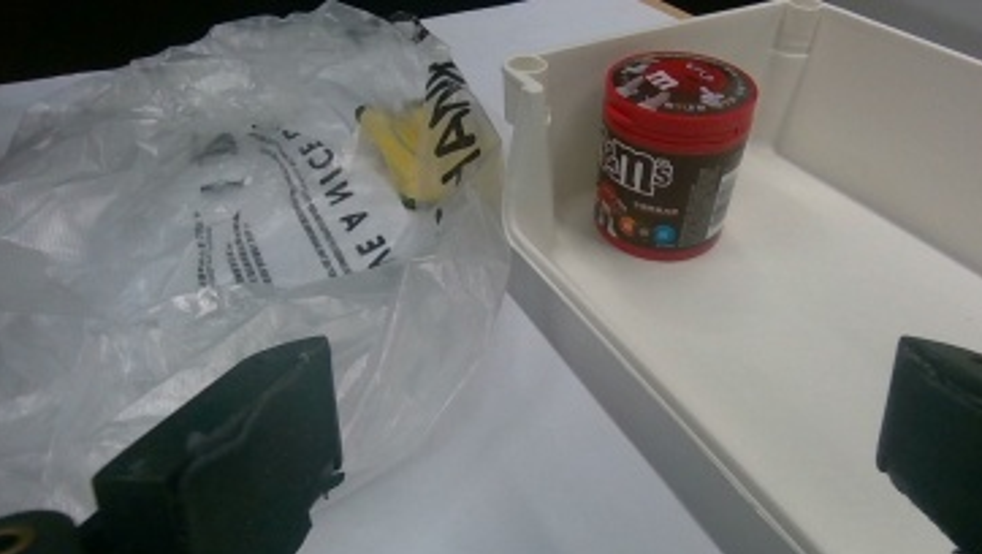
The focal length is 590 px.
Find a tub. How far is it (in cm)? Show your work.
Pixel: (674, 153)
Edge pixels: (660, 260), (686, 52)
Size in the image = sqrt((686 - 660)**2 + (260 - 52)**2) = 210 px
True size ~ 9.1 cm
Distance = focal length * true size / size in the image = 590 * 9.1 / 210 = 25.6 cm
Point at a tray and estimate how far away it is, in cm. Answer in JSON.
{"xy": [934, 175], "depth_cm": 28.6}
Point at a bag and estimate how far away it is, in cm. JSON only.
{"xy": [188, 232], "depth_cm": 27.0}
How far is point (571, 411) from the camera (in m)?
0.220
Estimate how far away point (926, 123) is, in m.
0.282
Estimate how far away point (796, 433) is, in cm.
21.5
